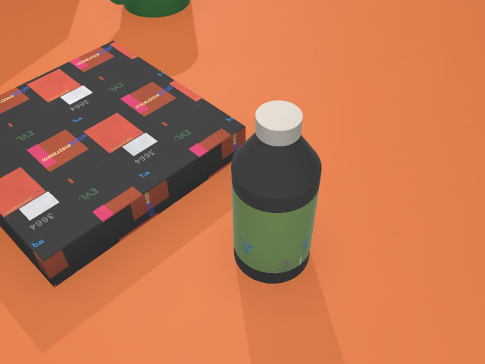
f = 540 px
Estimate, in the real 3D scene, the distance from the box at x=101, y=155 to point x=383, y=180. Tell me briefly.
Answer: The direct distance between the box at x=101, y=155 and point x=383, y=180 works out to 25.8 cm.
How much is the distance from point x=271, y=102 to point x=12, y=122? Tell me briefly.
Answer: Going straight from point x=271, y=102 to point x=12, y=122 covers 28.4 cm.
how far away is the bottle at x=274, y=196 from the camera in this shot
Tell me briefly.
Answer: Seen from the camera, the bottle at x=274, y=196 lies at a depth of 35.2 cm.
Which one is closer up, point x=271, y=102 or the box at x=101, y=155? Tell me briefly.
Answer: Between point x=271, y=102 and the box at x=101, y=155, the one more in the foreground is point x=271, y=102.
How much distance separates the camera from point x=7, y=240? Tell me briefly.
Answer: Point x=7, y=240 lies at roughly 45.8 cm from the camera.
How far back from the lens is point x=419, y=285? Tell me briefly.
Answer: The z-distance from the camera to point x=419, y=285 is 42.5 cm.
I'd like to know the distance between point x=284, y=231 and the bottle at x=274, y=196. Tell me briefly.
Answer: The distance separating point x=284, y=231 and the bottle at x=274, y=196 is roughly 3.8 cm.
